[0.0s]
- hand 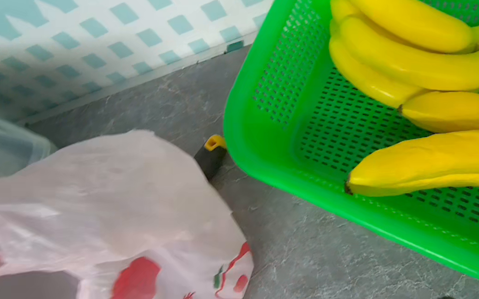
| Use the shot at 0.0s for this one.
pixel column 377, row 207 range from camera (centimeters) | 22.8 |
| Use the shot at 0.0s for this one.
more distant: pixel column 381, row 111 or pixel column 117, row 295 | pixel column 381, row 111 |
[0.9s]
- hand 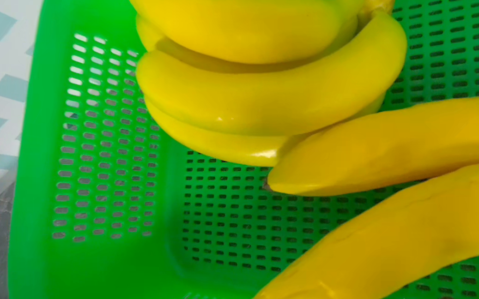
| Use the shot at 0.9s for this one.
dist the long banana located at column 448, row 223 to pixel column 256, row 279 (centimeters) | 14.5 |
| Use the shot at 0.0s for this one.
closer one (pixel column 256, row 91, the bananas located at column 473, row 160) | bananas located at column 473, row 160 |
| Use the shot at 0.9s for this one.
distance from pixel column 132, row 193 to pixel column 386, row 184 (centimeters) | 19.2 |
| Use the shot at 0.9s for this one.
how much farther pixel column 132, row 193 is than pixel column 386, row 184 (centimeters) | 12.5 |
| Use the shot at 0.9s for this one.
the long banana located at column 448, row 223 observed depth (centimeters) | 10.4 |
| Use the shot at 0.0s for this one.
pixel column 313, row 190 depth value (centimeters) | 24.6 |
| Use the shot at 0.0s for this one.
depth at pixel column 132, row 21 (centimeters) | 50.6 |
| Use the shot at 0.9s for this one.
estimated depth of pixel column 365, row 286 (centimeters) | 10.7 |
